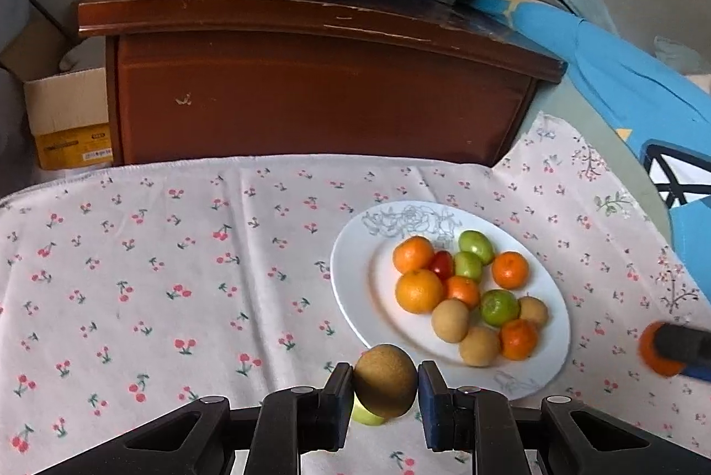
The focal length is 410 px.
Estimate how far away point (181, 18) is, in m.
0.242
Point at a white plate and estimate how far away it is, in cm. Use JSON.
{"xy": [547, 361], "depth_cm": 29.5}
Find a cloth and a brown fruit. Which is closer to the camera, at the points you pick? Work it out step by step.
Cloth: at (112, 278), depth ≈ 25.1 cm
Brown fruit: at (386, 381), depth ≈ 13.7 cm
Comparison: 13.7 < 25.1
Answer: brown fruit
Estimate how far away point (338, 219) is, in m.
0.360
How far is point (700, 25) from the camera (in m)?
0.823
